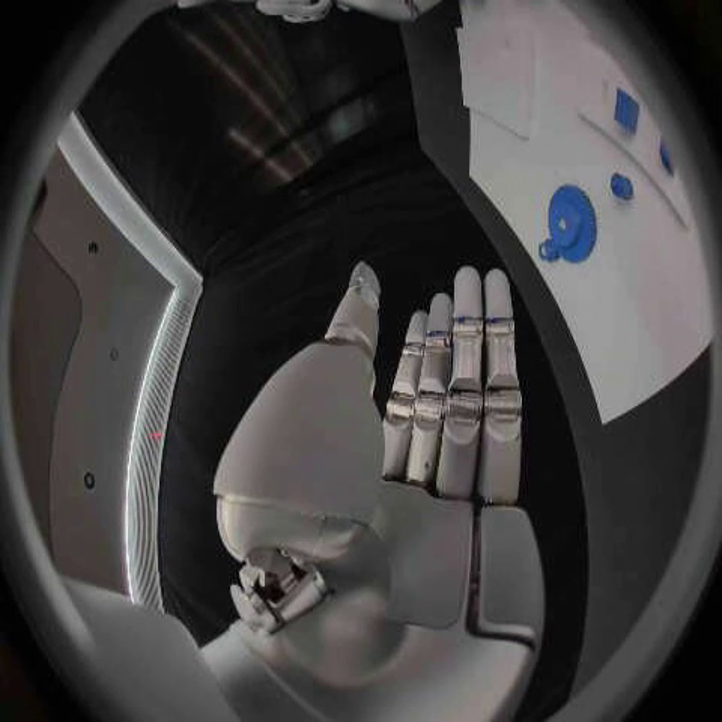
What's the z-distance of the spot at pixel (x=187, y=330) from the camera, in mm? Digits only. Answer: 1246
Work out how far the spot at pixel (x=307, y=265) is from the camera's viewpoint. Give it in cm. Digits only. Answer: 94.1
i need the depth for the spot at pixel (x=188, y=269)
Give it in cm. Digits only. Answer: 120.4
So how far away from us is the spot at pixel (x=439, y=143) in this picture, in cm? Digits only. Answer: 29.0
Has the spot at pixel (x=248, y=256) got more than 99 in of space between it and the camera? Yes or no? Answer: no
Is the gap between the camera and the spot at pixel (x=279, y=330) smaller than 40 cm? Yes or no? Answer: no
